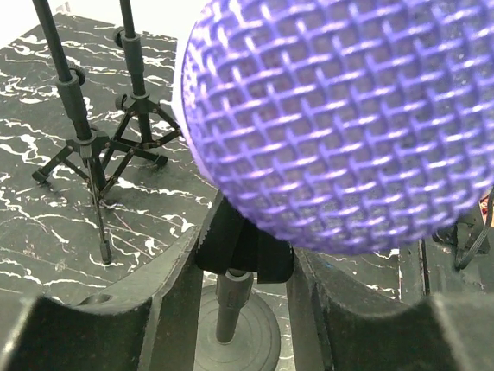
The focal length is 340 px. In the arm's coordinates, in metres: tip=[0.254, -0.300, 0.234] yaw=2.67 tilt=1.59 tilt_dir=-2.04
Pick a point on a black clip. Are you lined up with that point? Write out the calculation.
Black clip: at (238, 248)
Spot straight below the gripper: (223, 366)
Gap right in the picture ~ -0.004 m
Gap up in the picture ~ -0.020 m, after correcting for the viewing angle (in raw pixels, the point is above the landing spot)
Picture right, in the arm's axes = (cos(yaw), sin(yaw)) = (cos(2.67), sin(2.67)) = (-0.891, 0.454)
Picture up, in the arm's axes = (-sin(yaw), cos(yaw)) = (-0.454, -0.891)
Move = gap right * picture right + gap up * picture up = -0.004 * (-0.891, 0.454) + (-0.020) * (-0.454, -0.891) = (0.013, 0.016) m
Goal = tip + move = (0.254, -0.300) + (0.013, 0.016) = (0.267, -0.284) m
Distance to move = sqrt(0.013**2 + 0.016**2) = 0.021 m
Lined up (within 0.02 m)? 0.021 >= 0.02, so no
